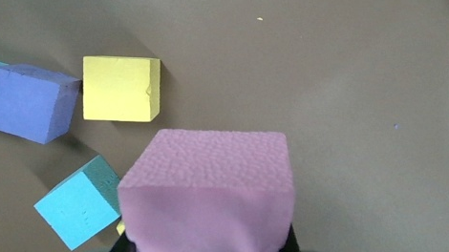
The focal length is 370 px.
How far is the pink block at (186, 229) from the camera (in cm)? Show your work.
Physical size ~ 5.5 cm
Edge pixels: (126, 229), (288, 229)
Size in pixels = 288 - 126 = 162 px
Depth = focal length * physical size / size in pixels = 370 * 5.5 / 162 = 12.6 cm
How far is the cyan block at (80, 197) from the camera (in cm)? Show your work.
Physical size ~ 5.9 cm
Edge pixels: (66, 179), (104, 227)
Size in pixels = sqrt((104 - 66)**2 + (227 - 179)**2) = 61 px
Depth = focal length * physical size / size in pixels = 370 * 5.9 / 61 = 35.8 cm
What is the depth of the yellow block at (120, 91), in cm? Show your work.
Physical size ~ 5.9 cm
Edge pixels: (120, 121), (122, 58)
Size in pixels = sqrt((122 - 120)**2 + (121 - 58)**2) = 63 px
Depth = focal length * physical size / size in pixels = 370 * 5.9 / 63 = 34.7 cm
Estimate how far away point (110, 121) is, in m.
0.41
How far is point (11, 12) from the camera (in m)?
0.39
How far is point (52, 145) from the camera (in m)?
0.41
